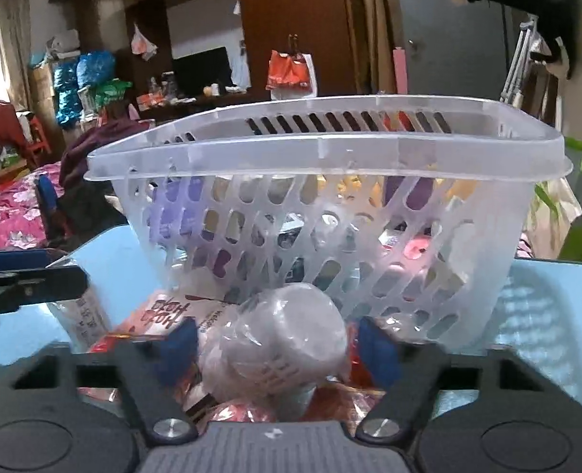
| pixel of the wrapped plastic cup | (283, 341) |
